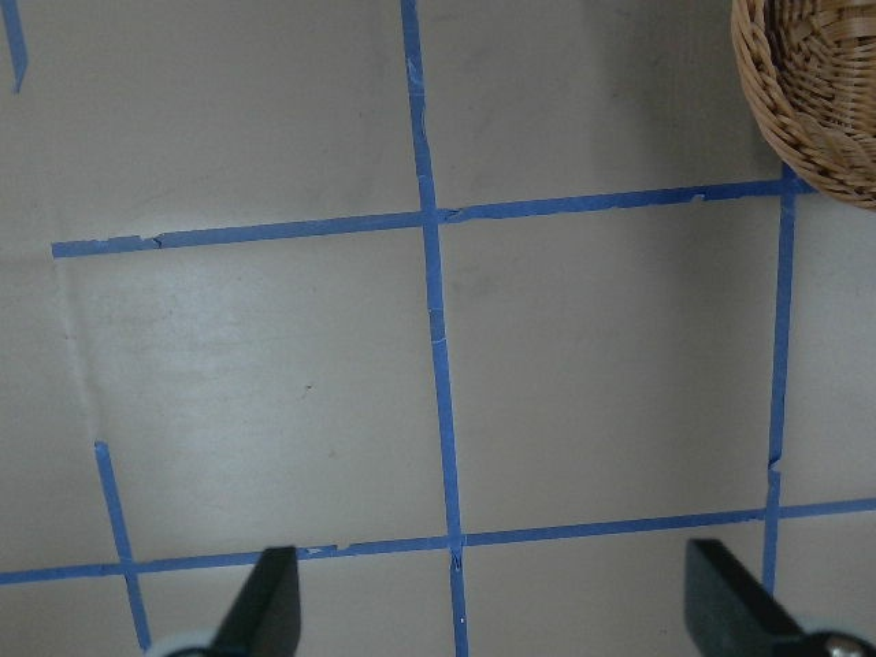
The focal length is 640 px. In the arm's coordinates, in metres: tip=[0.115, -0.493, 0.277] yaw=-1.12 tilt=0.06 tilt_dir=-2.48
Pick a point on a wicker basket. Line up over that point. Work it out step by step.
Wicker basket: at (804, 51)
Spot straight below the gripper: (453, 342)
Offset right in the picture: about 0.216 m
Offset up in the picture: about 0.179 m
Picture right, in the arm's axes = (cos(yaw), sin(yaw)) = (cos(-1.12), sin(-1.12)) = (0.436, -0.900)
Picture up, in the arm's axes = (-sin(yaw), cos(yaw)) = (0.900, 0.436)
Move = offset right * picture right + offset up * picture up = 0.216 * (0.436, -0.900) + 0.179 * (0.900, 0.436) = (0.255, -0.116) m
Goal = tip + move = (0.115, -0.493) + (0.255, -0.116) = (0.370, -0.609) m
Distance to move = sqrt(0.255^2 + (-0.116)^2) = 0.280 m
Lined up before moving (within 0.02 m)? 0.280 >= 0.02, so no
